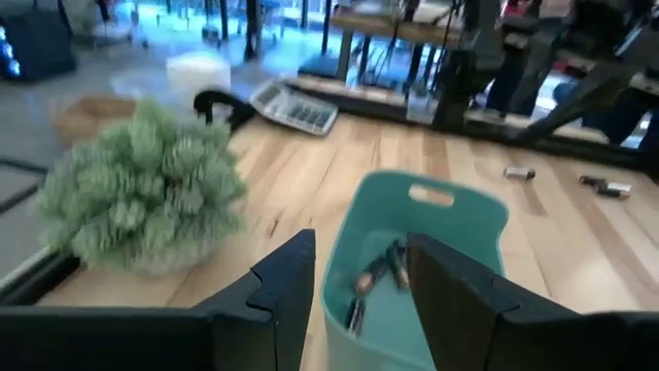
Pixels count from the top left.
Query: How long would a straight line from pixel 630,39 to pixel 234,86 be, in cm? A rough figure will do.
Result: Approximately 301 cm
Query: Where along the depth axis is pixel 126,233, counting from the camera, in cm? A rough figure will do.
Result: Approximately 24 cm
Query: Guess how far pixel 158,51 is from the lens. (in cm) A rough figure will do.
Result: Approximately 374 cm
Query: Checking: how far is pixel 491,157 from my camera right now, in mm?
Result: Approximately 591 mm
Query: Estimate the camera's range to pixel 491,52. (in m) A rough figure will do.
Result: Approximately 0.55 m
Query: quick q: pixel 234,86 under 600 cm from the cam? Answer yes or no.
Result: Yes
